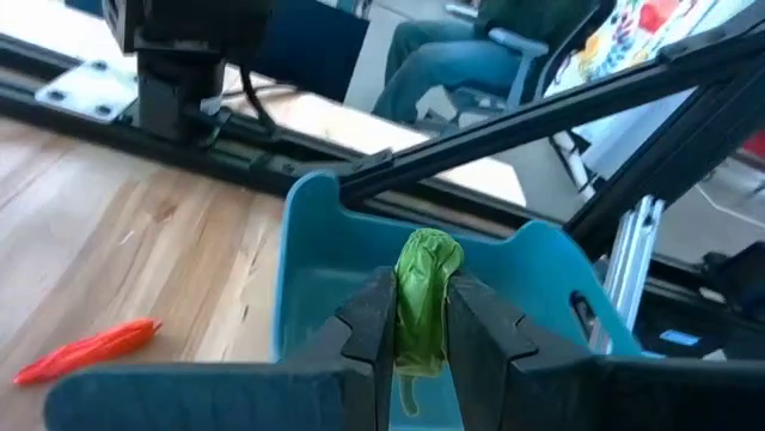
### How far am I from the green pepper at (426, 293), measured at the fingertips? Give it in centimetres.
Around 1.4 cm, I'd say.

